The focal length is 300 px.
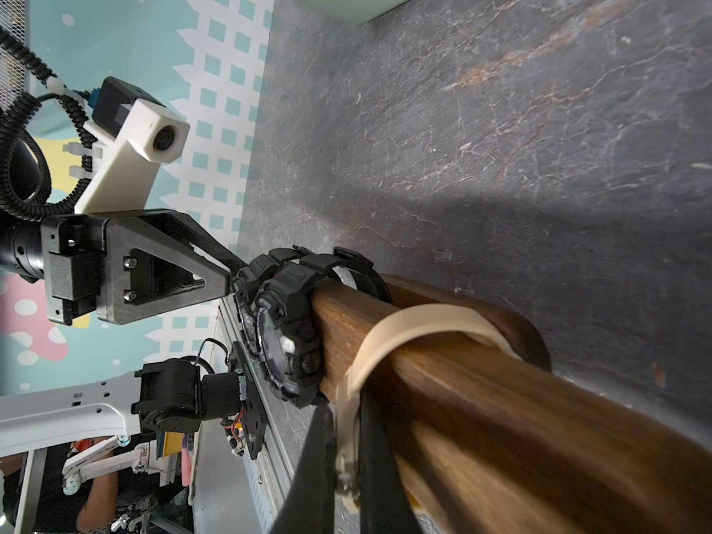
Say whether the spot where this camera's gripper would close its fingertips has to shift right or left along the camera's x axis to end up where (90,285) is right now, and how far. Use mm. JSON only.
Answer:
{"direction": "left", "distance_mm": 169}

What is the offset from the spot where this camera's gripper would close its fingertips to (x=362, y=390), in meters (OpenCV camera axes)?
(0.007, -0.011, 0.002)

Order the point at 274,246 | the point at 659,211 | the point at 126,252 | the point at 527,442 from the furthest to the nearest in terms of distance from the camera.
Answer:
the point at 274,246, the point at 126,252, the point at 659,211, the point at 527,442

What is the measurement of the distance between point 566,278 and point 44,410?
52.1cm

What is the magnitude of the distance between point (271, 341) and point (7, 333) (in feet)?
2.47

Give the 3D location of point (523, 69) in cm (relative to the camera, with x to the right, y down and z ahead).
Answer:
(8.7, -9.6, 15.8)

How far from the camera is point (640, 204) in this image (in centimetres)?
11.9

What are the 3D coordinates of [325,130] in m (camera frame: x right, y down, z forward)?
(-0.036, -0.146, 0.336)

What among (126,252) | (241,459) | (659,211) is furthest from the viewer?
(241,459)

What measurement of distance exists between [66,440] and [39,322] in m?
0.36

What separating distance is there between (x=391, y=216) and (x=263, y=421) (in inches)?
13.32

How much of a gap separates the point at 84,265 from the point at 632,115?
0.29 m

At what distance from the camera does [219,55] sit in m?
0.60

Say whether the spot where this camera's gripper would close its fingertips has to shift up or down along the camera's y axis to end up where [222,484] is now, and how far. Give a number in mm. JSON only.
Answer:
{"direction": "down", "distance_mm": 345}

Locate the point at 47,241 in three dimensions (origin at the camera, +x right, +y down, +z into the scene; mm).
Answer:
(-188, -14, 171)

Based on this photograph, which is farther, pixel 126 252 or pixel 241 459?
pixel 241 459

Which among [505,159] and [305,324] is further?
[505,159]

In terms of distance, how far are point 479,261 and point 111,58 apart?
2.325ft

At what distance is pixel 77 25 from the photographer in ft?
1.55

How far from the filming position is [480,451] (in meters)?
0.08

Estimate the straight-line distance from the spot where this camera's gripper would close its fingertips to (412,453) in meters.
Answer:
0.02

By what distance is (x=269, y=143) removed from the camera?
505mm

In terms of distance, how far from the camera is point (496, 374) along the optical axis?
7.9cm

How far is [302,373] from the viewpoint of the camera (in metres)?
0.13

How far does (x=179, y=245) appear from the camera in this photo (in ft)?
0.64

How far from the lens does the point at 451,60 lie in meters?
0.20

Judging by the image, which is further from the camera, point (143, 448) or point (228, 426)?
point (143, 448)
